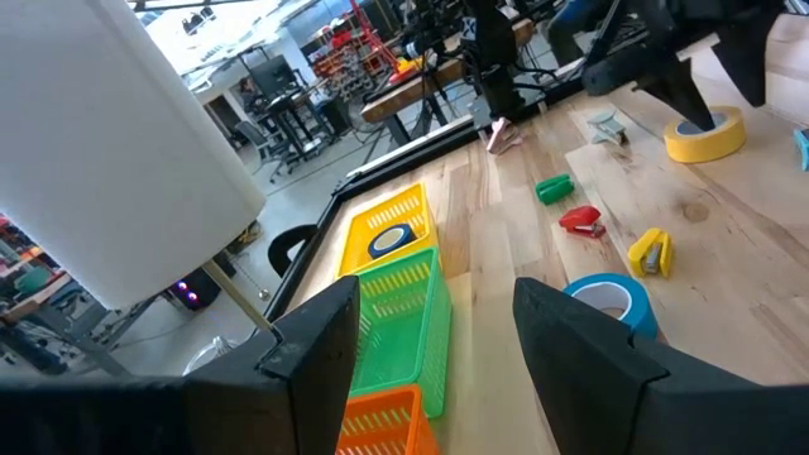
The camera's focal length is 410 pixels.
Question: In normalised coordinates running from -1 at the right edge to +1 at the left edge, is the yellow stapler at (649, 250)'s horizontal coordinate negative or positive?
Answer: negative

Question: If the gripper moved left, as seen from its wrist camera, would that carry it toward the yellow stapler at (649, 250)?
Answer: no

